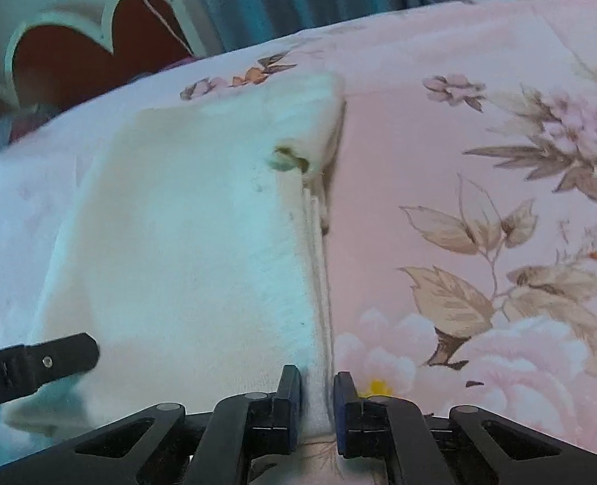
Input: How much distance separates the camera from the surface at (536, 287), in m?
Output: approximately 0.147 m
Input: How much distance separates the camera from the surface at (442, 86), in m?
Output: approximately 0.281 m
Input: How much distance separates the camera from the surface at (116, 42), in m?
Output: approximately 1.438 m
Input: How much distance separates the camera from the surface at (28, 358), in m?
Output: approximately 0.125 m
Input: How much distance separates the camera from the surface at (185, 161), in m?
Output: approximately 0.240 m
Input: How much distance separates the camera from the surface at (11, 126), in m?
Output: approximately 1.366 m
